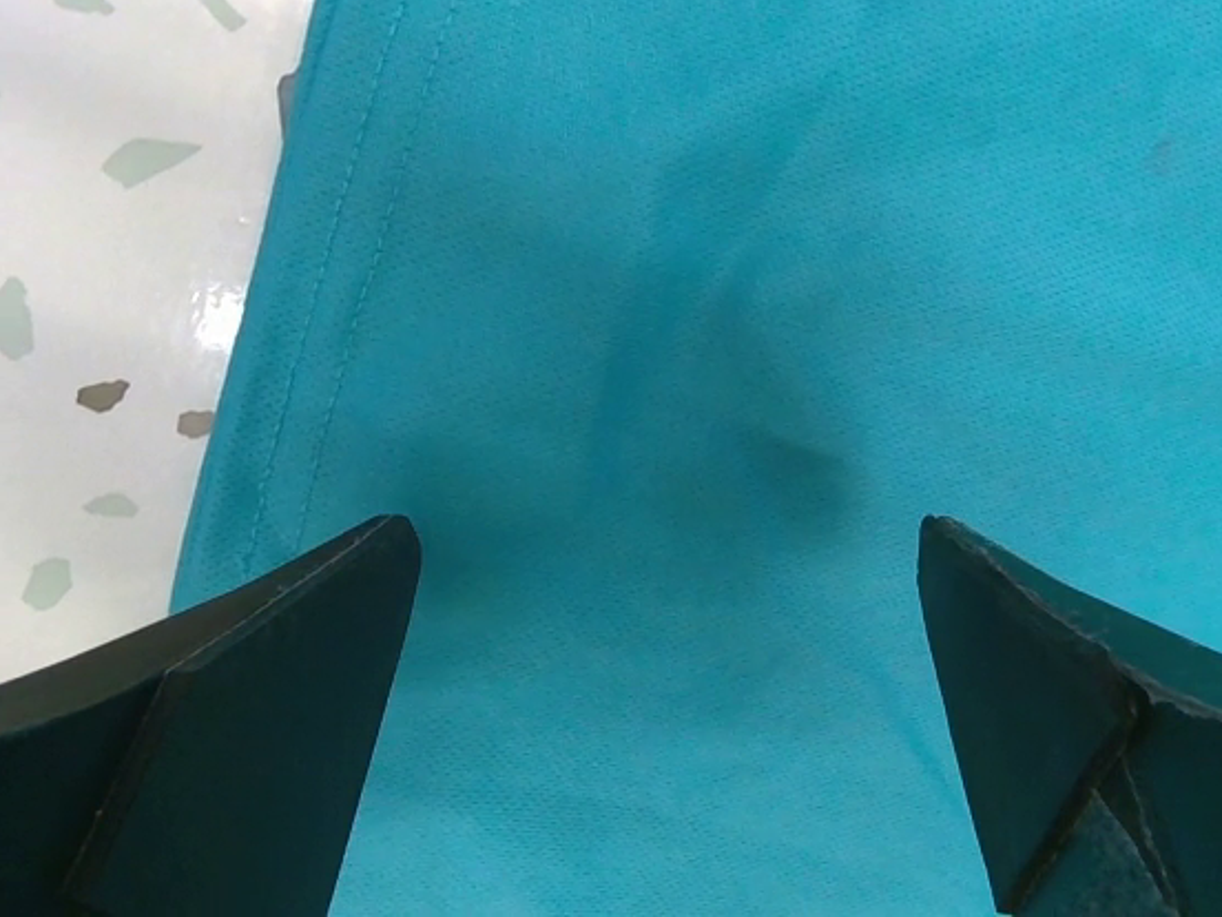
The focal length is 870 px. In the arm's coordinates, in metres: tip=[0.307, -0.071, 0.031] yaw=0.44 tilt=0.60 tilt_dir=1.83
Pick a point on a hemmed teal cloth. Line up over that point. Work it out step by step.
Hemmed teal cloth: pixel (744, 213)
Spot straight below the gripper: (654, 490)
Gap right in the image ≈ 0.016 m
Gap up in the image ≈ 0.053 m
Image right, in the arm's axes = (cos(yaw), sin(yaw)) = (cos(0.44), sin(0.44)) = (0.905, 0.426)
Image up, in the arm's axes = (-sin(yaw), cos(yaw)) = (-0.426, 0.905)
Move = gap right × image right + gap up × image up = 0.016 × (0.905, 0.426) + 0.053 × (-0.426, 0.905) = (-0.008, 0.055) m
Goal = tip + move = (0.307, -0.071) + (-0.008, 0.055) = (0.299, -0.016) m
Distance to move = √((-0.008)² + 0.055²) = 0.056 m
Lined up before moving (within 0.02 m)? 0.056 ≥ 0.02, so no
